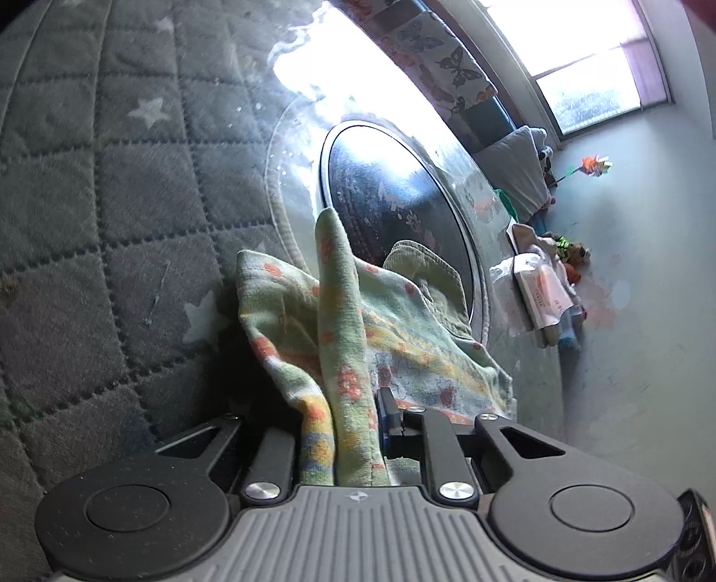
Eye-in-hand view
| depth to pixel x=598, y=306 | 164 cm. |
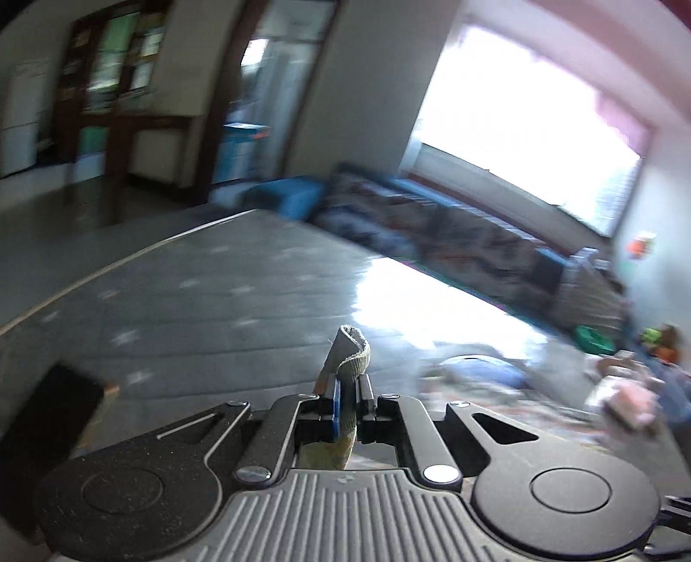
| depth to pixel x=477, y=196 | 240 cm. |
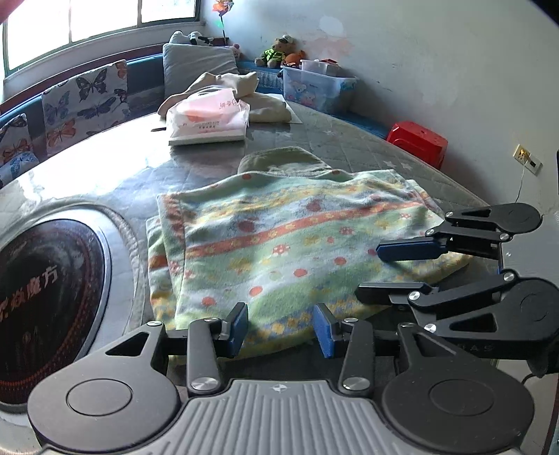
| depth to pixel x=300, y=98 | 145 cm. |
